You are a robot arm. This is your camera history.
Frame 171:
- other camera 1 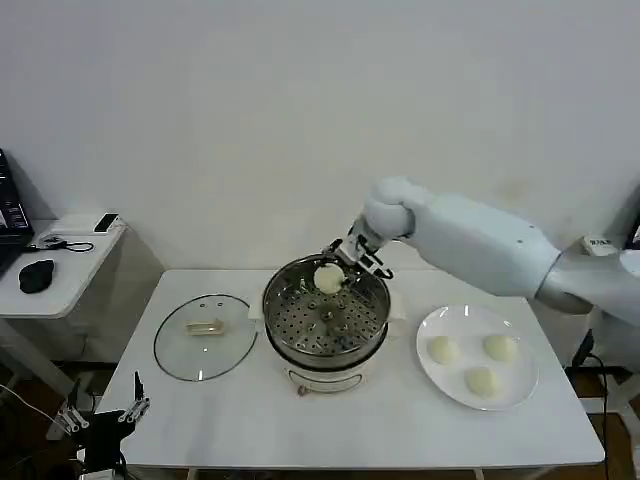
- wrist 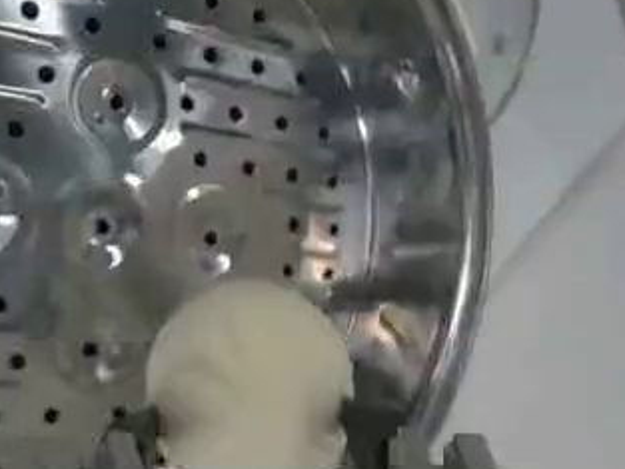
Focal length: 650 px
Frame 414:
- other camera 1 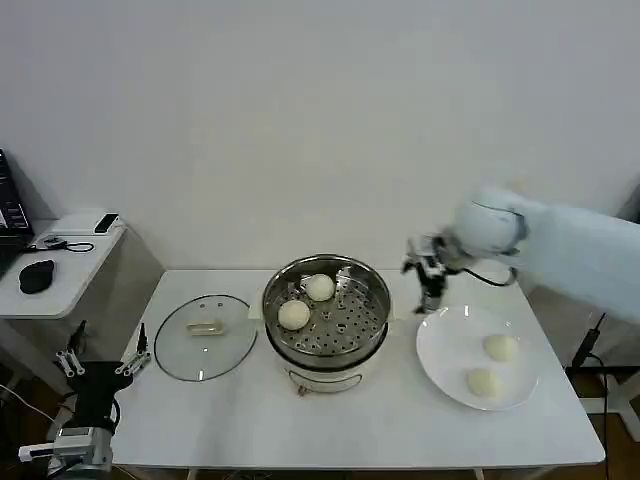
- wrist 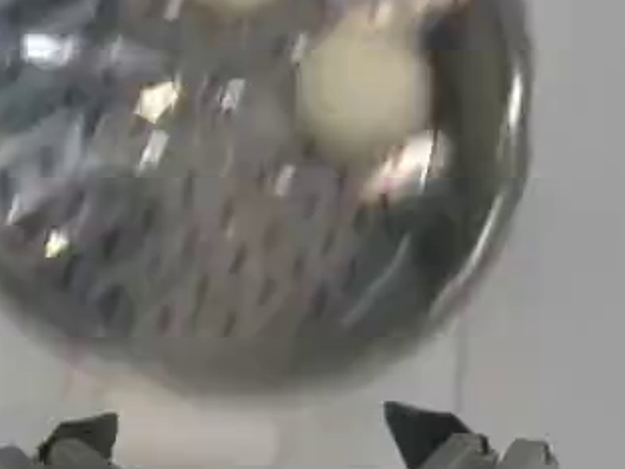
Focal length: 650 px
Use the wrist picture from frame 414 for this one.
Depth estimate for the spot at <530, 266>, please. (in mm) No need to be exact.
620 mm
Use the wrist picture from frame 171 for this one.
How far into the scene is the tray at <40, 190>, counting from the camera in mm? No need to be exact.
264 mm
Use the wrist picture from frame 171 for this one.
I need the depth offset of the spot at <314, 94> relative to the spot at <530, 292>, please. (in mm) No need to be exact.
-275 mm
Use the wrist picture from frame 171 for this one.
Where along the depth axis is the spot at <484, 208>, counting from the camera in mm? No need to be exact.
292 mm
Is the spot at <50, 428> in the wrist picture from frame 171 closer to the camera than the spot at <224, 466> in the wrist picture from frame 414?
Yes
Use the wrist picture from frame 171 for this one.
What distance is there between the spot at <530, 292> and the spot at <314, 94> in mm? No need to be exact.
356 mm
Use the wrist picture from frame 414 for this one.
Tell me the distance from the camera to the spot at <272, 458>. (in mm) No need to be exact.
492 mm
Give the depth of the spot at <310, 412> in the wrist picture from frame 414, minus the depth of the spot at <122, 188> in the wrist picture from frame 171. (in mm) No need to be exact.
229 mm
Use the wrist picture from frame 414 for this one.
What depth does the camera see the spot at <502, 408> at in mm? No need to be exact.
584 mm
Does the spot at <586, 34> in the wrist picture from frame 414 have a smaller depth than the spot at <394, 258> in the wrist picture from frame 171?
No
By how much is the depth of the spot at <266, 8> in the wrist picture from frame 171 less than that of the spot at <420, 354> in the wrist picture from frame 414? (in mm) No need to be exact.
255 mm
